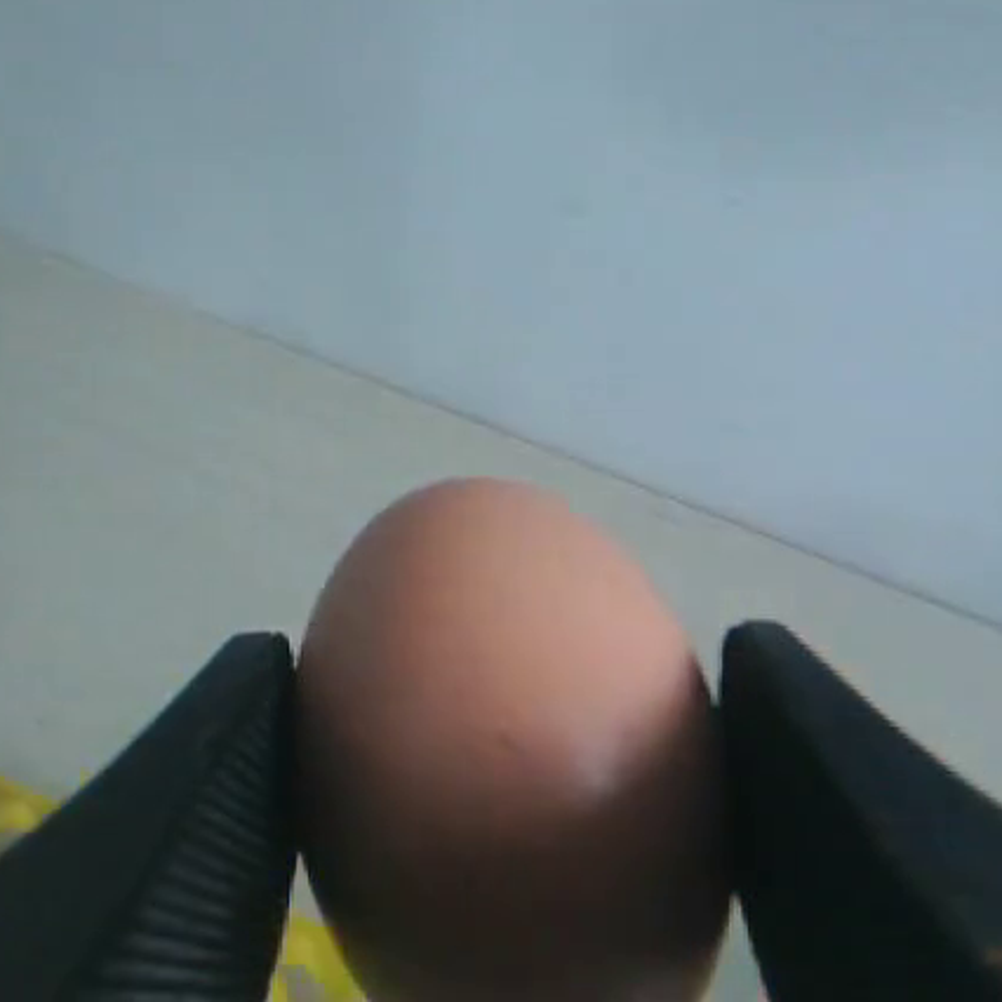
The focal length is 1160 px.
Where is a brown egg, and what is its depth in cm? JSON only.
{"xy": [511, 789], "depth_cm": 9.6}
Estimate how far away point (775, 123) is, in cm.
37.9
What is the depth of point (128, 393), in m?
0.555
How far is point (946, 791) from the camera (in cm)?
8.4
